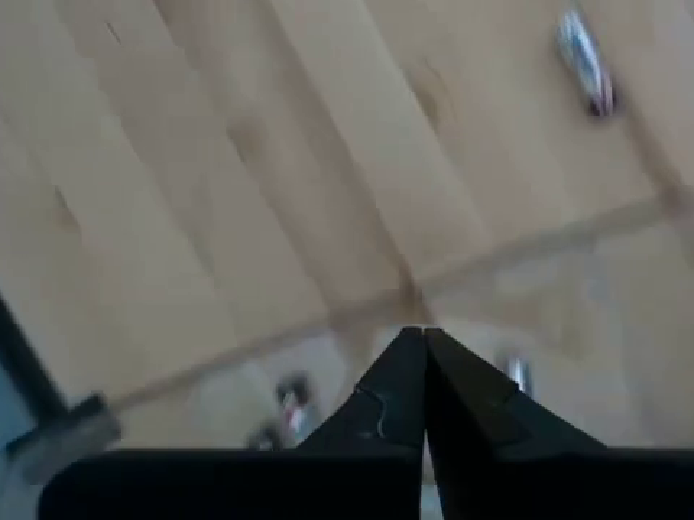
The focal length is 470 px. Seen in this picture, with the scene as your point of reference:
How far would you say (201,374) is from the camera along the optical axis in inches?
10.07

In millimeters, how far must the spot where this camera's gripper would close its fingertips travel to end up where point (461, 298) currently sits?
133

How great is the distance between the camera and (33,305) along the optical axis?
26.5 cm

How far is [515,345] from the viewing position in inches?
9.15

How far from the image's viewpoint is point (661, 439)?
0.745 ft

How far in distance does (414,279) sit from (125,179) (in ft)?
0.523

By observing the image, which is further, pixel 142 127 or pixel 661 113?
pixel 142 127

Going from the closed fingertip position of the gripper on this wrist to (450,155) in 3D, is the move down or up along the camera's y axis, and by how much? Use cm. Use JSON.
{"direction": "up", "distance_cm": 7.1}

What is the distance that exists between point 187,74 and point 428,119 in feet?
0.410

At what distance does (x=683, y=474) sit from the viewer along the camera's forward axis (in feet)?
0.110

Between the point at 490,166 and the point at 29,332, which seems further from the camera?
the point at 29,332

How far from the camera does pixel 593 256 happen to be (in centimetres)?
22.5

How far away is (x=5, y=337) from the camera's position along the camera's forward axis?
0.879 ft

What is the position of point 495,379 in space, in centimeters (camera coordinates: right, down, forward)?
(2.4, 1.9, 7.4)

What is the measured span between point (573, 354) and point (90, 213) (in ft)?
0.857

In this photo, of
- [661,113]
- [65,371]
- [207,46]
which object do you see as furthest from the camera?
[65,371]

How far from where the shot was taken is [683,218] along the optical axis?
0.219 meters

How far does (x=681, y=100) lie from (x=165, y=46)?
0.258 metres

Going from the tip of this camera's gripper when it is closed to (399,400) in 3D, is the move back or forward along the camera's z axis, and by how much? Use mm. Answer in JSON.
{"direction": "back", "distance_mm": 40}

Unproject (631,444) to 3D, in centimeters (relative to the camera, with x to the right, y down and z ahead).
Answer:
(14.5, 9.4, 22.9)

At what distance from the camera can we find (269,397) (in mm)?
251

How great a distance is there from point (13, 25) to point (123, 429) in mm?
220

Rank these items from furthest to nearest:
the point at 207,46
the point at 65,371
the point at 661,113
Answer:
the point at 65,371
the point at 207,46
the point at 661,113

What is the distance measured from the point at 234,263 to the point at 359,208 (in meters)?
0.071

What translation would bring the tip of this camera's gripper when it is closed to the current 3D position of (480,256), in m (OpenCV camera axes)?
(0.049, -0.021, 0.125)

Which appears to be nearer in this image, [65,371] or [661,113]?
[661,113]

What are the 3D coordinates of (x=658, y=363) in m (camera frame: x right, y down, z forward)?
(0.157, 0.052, 0.225)
